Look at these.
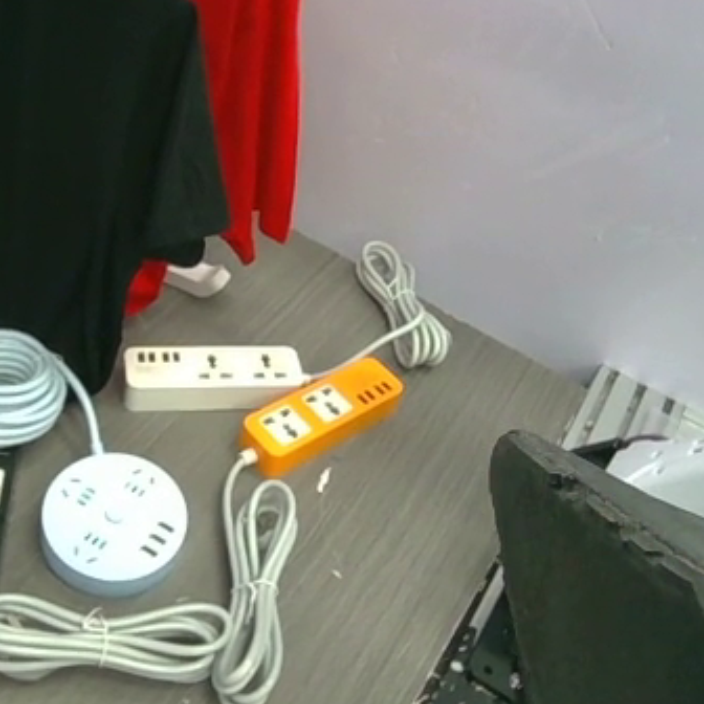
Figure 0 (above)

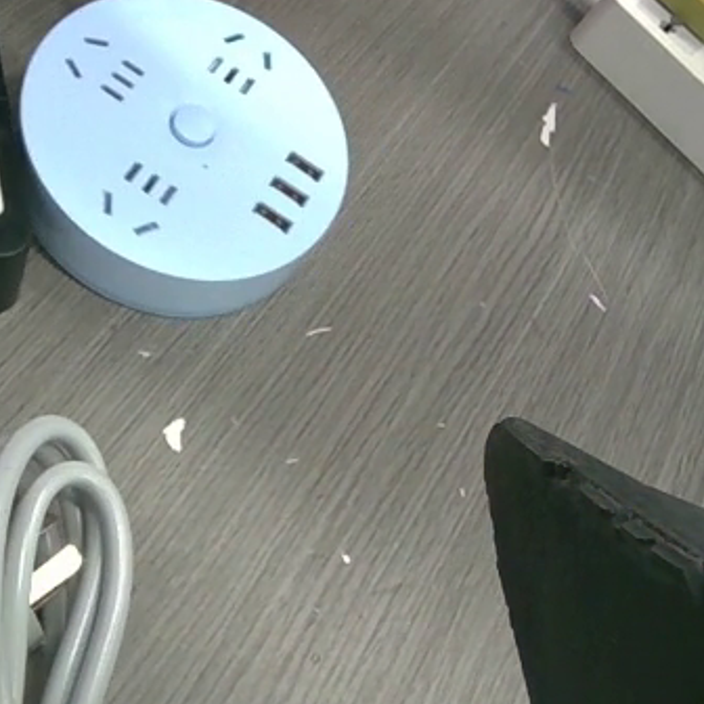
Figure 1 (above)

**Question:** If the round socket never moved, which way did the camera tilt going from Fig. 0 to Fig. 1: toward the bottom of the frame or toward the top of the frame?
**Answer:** Toward the bottom of the frame.

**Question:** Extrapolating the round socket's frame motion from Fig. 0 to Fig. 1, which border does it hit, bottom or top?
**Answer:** Top.

